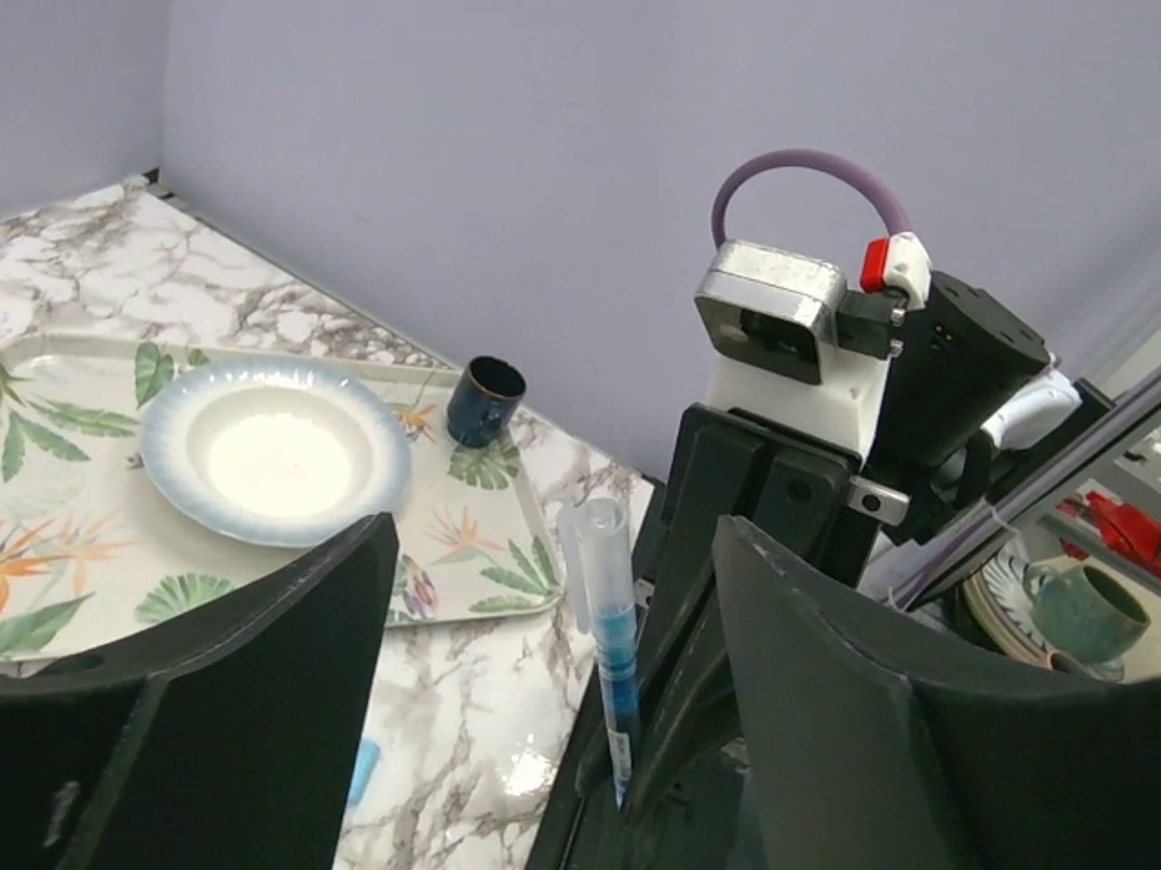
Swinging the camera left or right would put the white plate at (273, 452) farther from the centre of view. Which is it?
right
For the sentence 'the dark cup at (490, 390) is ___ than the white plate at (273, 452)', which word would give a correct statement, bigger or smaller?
smaller
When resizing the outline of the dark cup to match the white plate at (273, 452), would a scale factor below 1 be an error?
yes
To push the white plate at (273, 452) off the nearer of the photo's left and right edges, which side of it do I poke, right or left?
right
